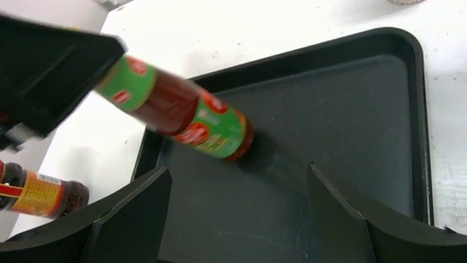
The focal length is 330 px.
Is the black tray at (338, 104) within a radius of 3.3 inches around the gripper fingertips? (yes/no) No.
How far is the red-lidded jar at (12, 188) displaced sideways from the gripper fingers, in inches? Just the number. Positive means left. 11.9
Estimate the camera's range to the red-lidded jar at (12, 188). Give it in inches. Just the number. 16.6
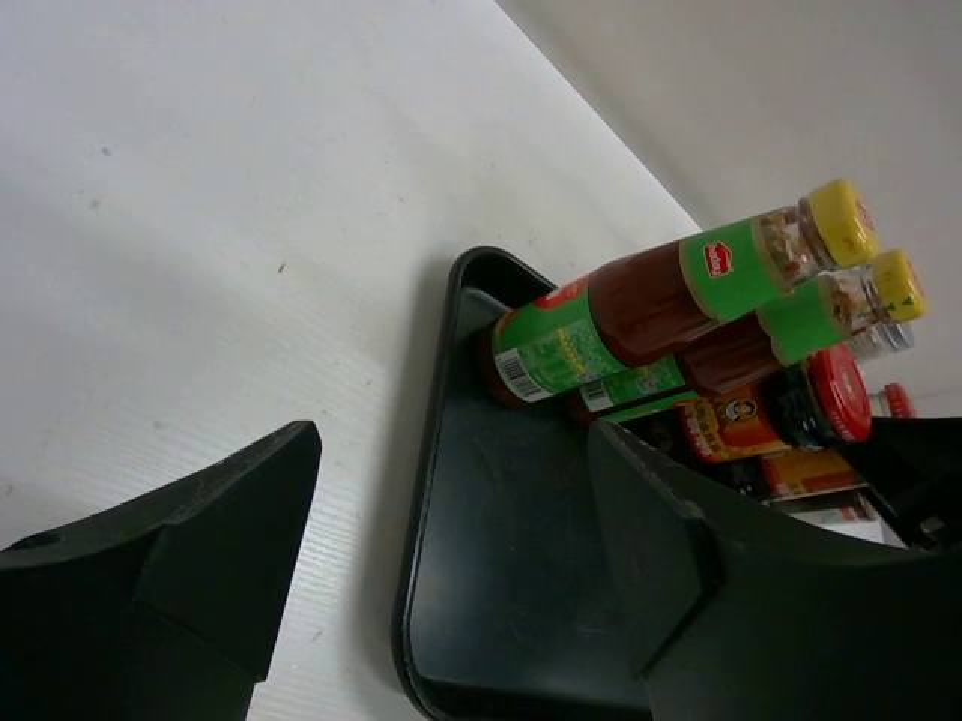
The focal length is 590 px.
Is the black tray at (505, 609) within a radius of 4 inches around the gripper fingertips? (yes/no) No.
